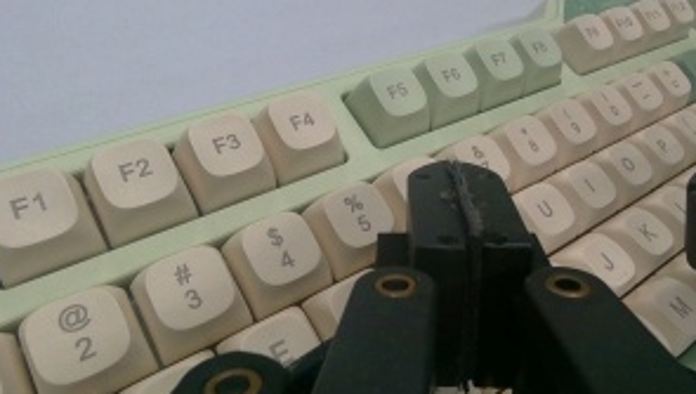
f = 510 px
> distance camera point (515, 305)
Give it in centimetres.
7.2 centimetres
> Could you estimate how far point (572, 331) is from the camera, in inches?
2.3 inches
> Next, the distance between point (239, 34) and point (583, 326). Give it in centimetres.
17.2 centimetres
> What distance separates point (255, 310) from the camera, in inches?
4.1 inches
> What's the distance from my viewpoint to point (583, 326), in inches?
2.4 inches
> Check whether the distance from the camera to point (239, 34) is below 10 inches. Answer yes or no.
yes
